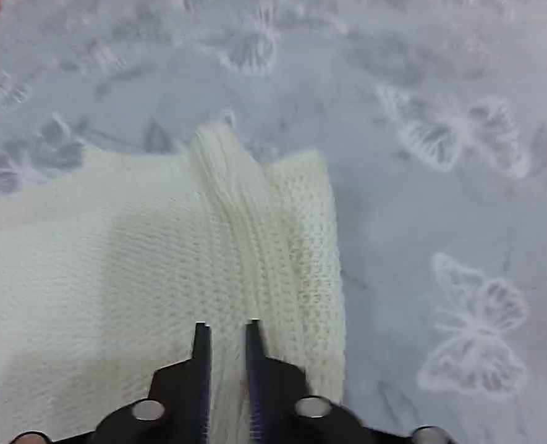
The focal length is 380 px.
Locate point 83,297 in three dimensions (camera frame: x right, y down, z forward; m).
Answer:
(-0.092, 0.037, 0.169)

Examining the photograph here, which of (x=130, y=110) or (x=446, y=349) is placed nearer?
(x=446, y=349)

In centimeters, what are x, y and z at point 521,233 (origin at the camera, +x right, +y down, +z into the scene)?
(14.9, 0.5, 19.4)

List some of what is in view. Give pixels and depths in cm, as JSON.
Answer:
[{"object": "sweater", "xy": [22, 295], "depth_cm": 17.6}]

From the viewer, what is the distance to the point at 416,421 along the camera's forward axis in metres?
0.148

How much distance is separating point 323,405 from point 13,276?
0.194 m

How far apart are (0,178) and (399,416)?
0.346m

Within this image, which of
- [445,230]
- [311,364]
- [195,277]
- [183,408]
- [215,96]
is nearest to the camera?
[183,408]

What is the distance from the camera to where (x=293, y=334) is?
0.144 m

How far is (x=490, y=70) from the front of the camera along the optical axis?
284 mm

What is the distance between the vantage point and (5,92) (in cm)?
37.1

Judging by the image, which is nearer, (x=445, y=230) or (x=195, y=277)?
(x=195, y=277)

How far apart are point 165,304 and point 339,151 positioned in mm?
146

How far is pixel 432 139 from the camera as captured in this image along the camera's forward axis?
24.1 centimetres

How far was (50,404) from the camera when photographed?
0.141 meters

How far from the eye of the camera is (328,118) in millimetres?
260

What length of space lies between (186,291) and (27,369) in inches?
3.74

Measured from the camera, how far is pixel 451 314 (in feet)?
0.571
